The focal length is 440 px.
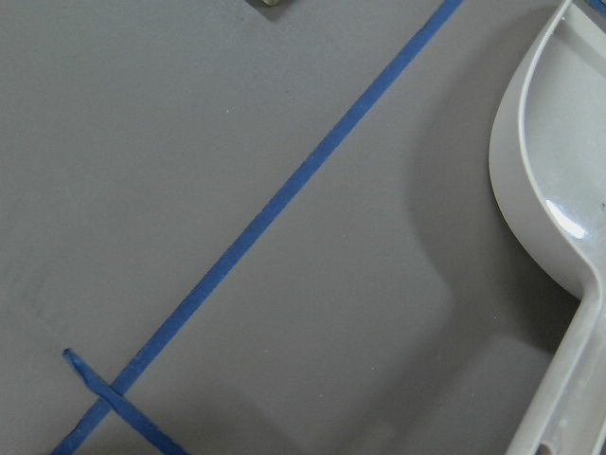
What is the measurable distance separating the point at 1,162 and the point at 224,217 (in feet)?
0.452

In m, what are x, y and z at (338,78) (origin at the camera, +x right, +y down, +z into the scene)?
(0.022, -0.097, 0.283)

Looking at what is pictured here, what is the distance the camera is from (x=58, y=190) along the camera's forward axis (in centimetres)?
26.4

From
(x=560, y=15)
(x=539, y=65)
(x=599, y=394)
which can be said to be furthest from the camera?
(x=539, y=65)

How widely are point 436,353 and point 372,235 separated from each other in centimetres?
8.1

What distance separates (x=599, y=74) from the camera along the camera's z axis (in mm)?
290

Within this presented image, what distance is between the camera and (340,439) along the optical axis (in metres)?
0.258

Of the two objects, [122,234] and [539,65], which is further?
[539,65]

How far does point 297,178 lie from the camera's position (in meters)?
0.274

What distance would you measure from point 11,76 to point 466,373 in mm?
332

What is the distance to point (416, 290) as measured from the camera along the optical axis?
0.270m

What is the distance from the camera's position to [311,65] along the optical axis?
282 millimetres

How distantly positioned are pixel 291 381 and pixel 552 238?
0.164m

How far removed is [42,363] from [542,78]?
354 mm

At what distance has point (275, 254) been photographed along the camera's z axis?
0.268 meters

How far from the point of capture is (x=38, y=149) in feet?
0.871

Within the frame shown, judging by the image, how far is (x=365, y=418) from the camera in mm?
260

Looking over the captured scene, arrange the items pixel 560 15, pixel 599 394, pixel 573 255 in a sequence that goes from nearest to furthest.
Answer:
1. pixel 599 394
2. pixel 573 255
3. pixel 560 15

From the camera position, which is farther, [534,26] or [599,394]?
[534,26]

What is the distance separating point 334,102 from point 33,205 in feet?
0.634

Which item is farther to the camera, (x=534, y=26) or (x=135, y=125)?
(x=534, y=26)

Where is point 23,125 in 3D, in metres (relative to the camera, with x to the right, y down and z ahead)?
(-0.170, -0.063, 0.267)

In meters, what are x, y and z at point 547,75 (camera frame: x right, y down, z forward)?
(0.160, -0.101, 0.287)
